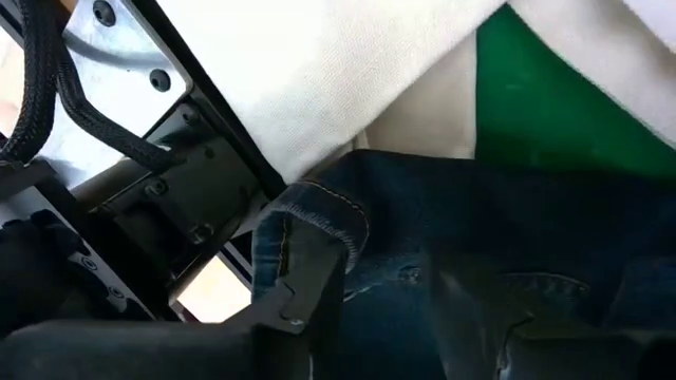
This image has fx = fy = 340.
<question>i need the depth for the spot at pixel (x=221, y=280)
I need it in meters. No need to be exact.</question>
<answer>0.22 m</answer>
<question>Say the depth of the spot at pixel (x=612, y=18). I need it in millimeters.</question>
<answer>94 mm</answer>
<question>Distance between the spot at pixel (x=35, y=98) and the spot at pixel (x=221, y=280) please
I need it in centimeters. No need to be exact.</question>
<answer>14 cm</answer>
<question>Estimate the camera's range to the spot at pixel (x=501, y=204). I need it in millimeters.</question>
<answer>129 mm</answer>
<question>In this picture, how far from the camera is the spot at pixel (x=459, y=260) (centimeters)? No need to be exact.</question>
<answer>9 cm</answer>
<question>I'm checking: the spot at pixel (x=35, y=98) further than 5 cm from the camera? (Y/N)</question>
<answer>Y</answer>
